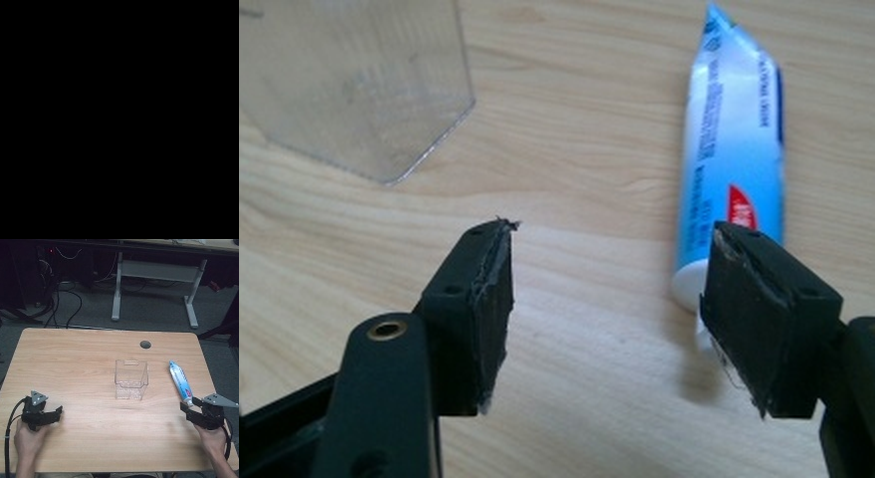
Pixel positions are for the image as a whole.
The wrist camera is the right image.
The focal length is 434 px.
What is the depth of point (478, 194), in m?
0.215
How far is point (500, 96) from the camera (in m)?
0.264
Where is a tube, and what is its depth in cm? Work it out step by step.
Pixel: (734, 162)
Edge pixels: (684, 155), (782, 163)
Size in pixels = √((782 − 684)² + (163 − 155)²) = 98 px
True size ≈ 4.1 cm
Distance from the camera = focal length × true size ÷ size in pixels = 434 × 4.1 ÷ 98 = 18.2 cm
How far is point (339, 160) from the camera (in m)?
0.223
